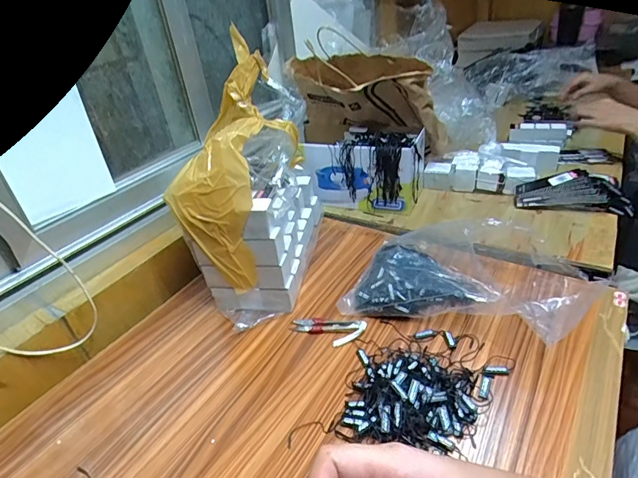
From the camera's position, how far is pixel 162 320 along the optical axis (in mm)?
648

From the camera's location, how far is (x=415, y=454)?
0.716 feet

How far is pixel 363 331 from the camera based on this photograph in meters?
0.57

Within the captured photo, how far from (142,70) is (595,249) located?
79.8 centimetres

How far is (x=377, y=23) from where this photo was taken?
117.2cm

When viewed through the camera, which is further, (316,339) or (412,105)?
(412,105)

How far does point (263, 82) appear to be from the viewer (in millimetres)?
713

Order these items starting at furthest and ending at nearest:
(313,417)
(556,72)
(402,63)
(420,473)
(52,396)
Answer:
(556,72)
(402,63)
(52,396)
(313,417)
(420,473)

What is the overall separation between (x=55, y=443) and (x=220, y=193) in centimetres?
35.4

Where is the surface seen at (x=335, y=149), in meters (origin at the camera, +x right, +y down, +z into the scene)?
(0.031, -0.169, 0.785)

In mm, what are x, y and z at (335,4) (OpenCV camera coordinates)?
(41, -574, 1009)

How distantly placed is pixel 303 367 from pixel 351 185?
39.5 centimetres

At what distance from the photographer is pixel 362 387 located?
1.635ft

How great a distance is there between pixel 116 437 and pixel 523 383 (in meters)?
0.48

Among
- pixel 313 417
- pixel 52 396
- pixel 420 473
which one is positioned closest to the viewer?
pixel 420 473

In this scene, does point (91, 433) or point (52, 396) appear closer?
point (91, 433)

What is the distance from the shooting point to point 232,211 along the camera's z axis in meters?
0.54

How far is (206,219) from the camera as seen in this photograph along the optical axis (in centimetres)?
55.1

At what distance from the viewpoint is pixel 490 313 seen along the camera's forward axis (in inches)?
20.93

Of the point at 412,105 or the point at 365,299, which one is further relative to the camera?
the point at 412,105

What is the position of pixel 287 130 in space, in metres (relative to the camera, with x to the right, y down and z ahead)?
(-0.048, -0.165, 0.629)

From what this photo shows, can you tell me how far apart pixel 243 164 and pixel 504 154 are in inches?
24.05

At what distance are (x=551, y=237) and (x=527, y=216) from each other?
0.342 feet
